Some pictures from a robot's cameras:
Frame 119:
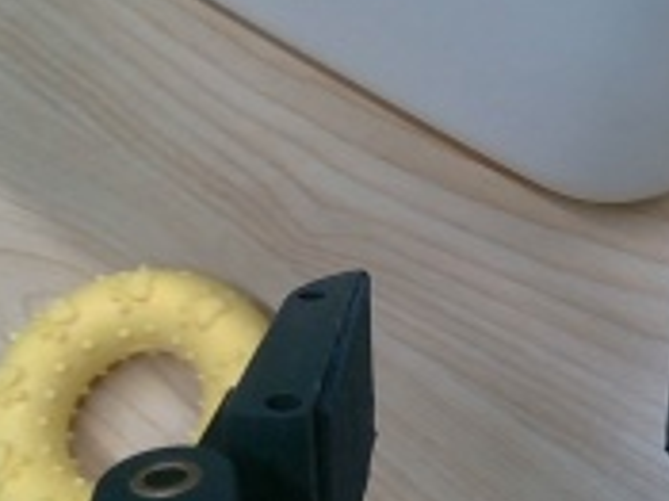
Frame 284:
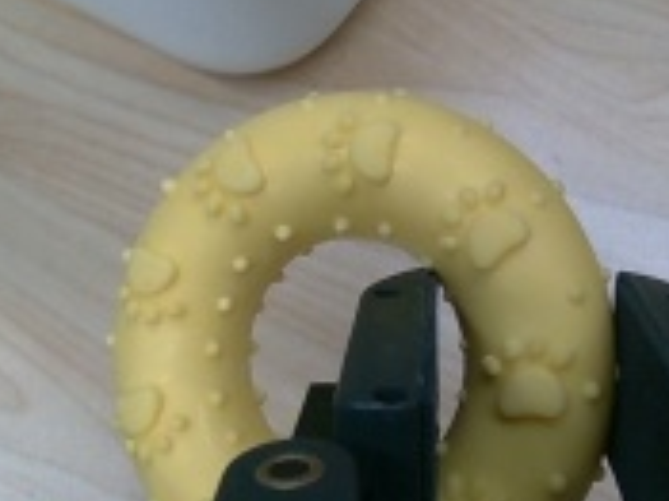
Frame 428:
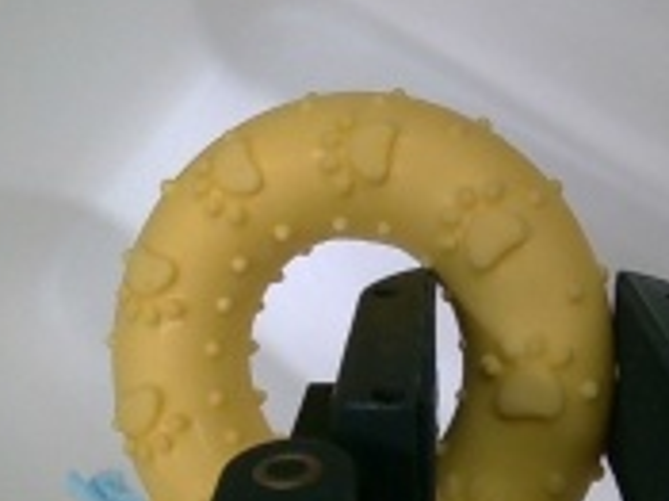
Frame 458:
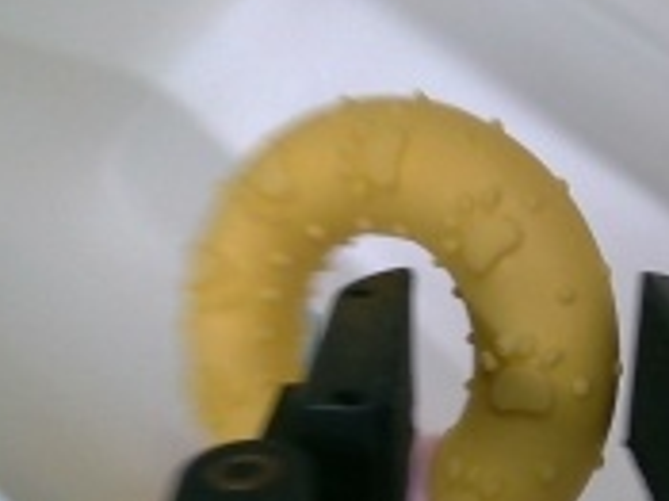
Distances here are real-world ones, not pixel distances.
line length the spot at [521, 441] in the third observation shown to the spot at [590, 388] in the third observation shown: 1.0 centimeters
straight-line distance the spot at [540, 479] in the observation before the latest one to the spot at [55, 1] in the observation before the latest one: 22.0 centimeters
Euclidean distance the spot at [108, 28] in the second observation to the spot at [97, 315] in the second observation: 8.5 centimeters
